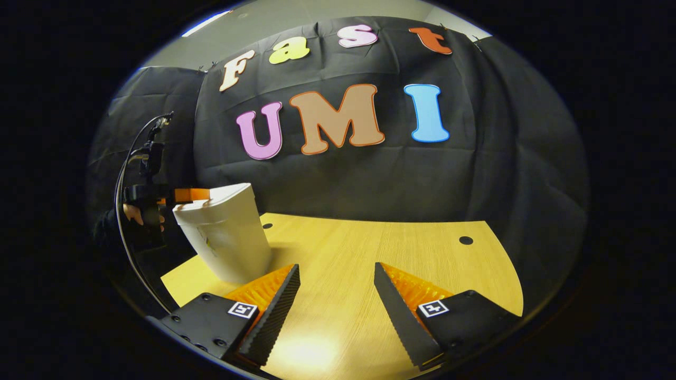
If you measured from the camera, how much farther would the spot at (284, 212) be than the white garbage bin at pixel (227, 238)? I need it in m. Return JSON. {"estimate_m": 0.564}
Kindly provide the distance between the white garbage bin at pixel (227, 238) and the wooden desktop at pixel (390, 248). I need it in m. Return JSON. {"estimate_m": 0.498}
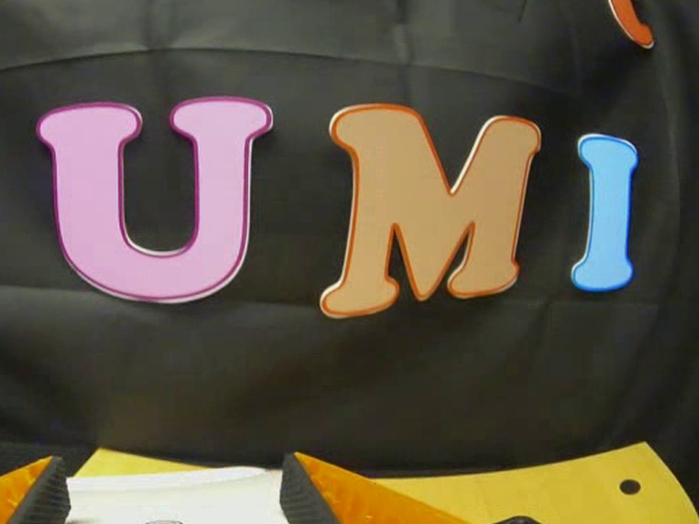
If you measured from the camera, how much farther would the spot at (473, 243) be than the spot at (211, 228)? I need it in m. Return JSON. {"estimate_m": 0.086}
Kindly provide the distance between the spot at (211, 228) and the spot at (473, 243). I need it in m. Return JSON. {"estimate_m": 0.367}
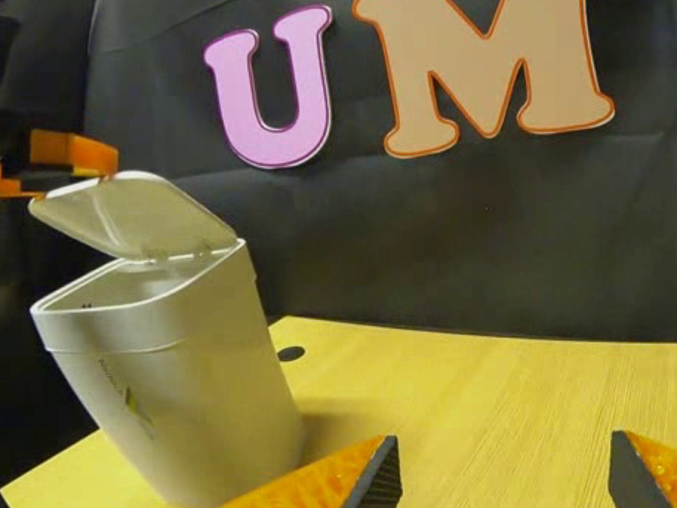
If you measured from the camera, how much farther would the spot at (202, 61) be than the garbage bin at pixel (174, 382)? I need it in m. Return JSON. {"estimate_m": 0.530}
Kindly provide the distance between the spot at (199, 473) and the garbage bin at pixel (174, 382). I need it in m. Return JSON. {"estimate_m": 0.126}
